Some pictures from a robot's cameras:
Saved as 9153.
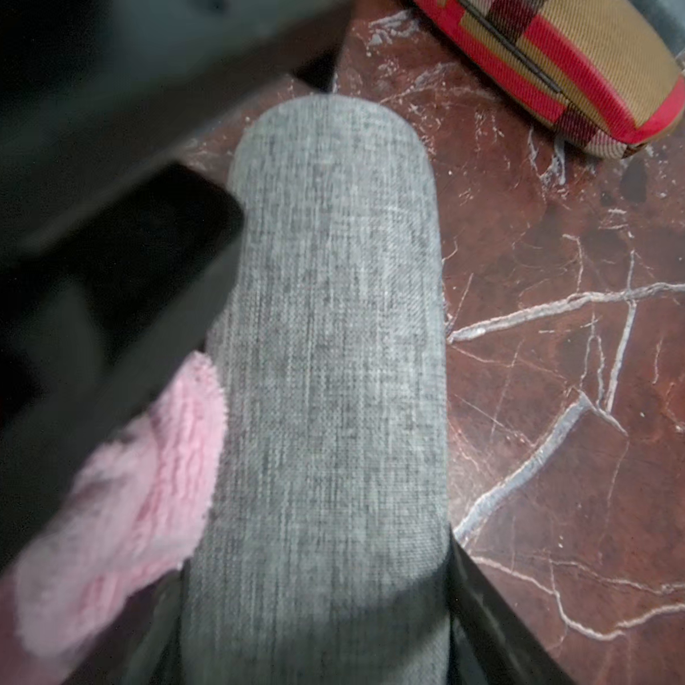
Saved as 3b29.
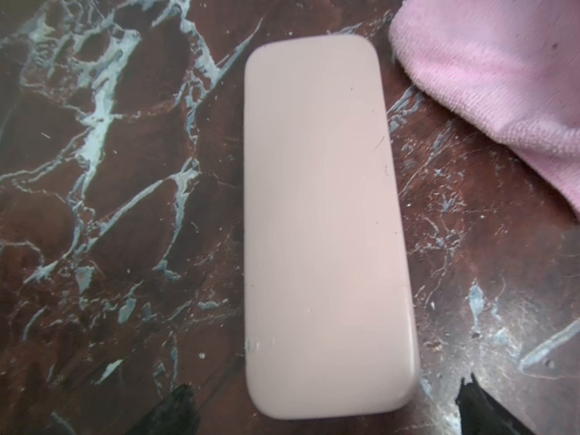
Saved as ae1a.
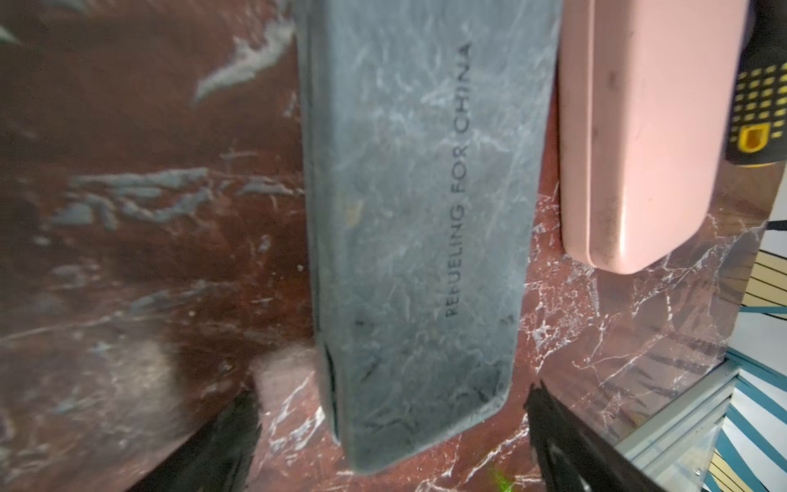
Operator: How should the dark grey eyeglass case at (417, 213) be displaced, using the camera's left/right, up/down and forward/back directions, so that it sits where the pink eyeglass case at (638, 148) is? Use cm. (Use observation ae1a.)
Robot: Right: 8.7 cm, up: 2.6 cm, forward: 3.4 cm.
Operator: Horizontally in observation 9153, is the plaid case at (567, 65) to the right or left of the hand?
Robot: Right.
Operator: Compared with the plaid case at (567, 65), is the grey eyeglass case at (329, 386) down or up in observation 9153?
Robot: Down.
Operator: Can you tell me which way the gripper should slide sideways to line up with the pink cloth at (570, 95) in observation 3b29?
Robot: Right.
